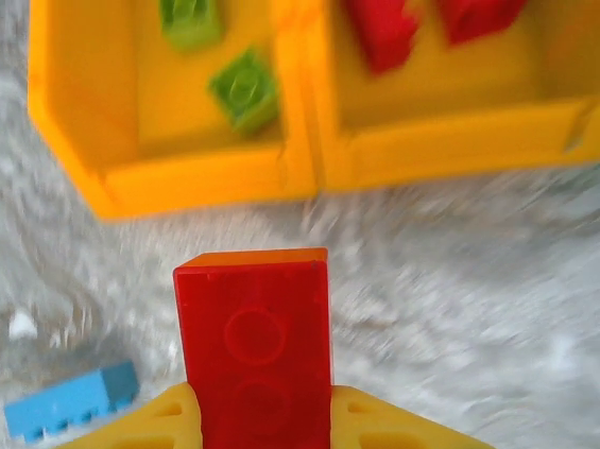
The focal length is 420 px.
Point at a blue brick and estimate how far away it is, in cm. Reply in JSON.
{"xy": [98, 393], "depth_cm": 21.2}
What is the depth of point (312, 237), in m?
0.226
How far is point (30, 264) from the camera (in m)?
0.265
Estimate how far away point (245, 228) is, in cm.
23.5
